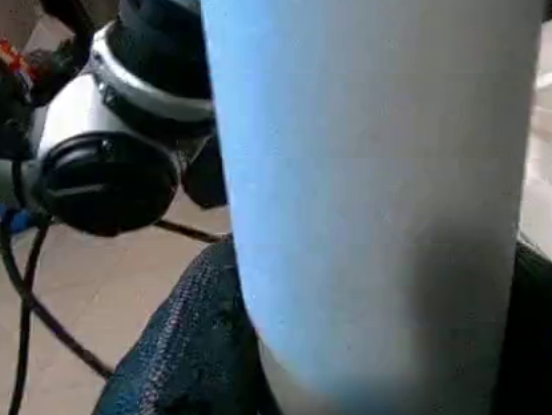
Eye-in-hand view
- From where this photo was taken, how far away is the surface at column 381, row 120?
- about 4.9 cm
- closer one? the surface at column 347, row 389 / the surface at column 382, row 8
- the surface at column 382, row 8
- If I'm looking through this camera, how far away is the surface at column 382, row 140?
- about 5.0 cm
- How far is the surface at column 347, row 389 from the surface at column 381, row 120?
- about 3.5 cm
